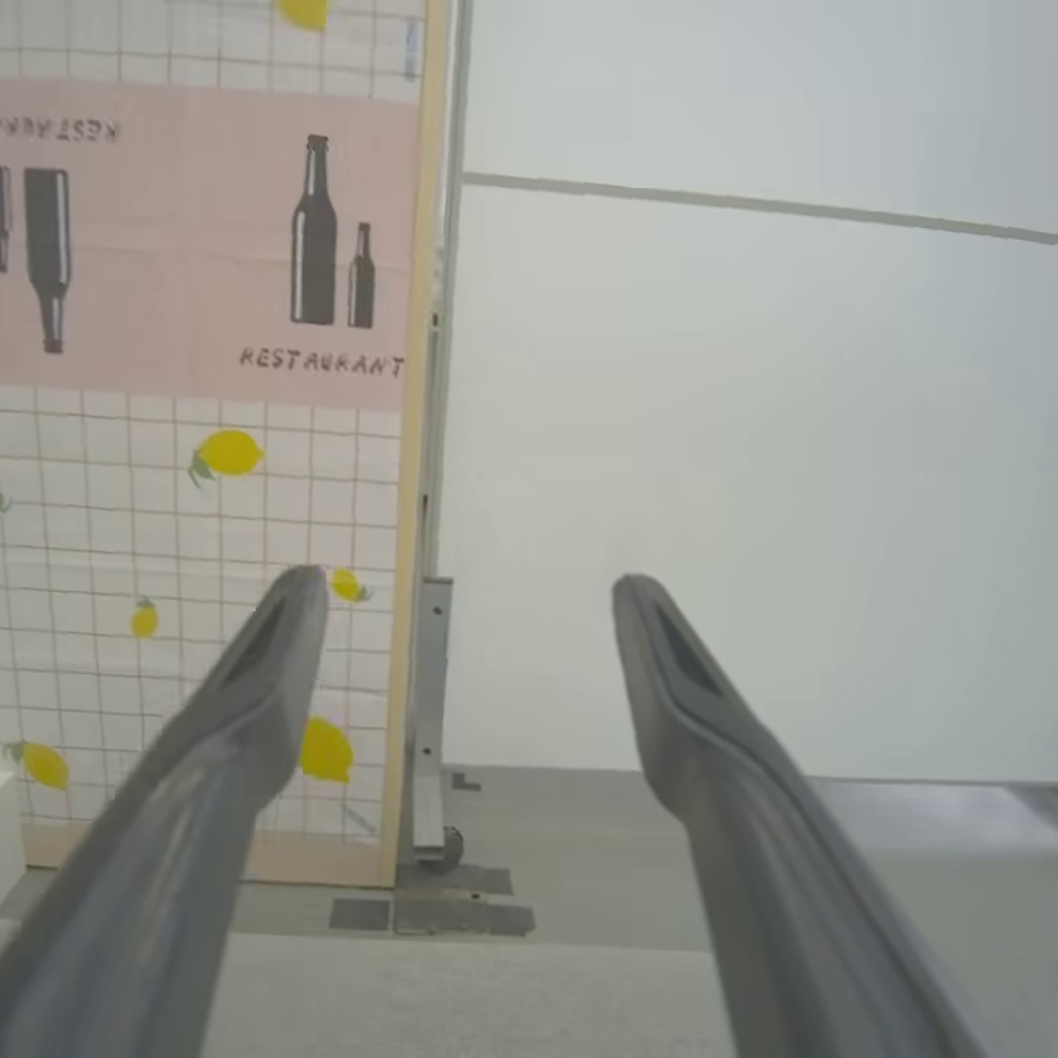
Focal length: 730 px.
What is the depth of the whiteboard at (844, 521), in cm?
97.0
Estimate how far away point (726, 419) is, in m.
0.909
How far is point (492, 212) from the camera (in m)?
0.851
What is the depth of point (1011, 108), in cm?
82.8
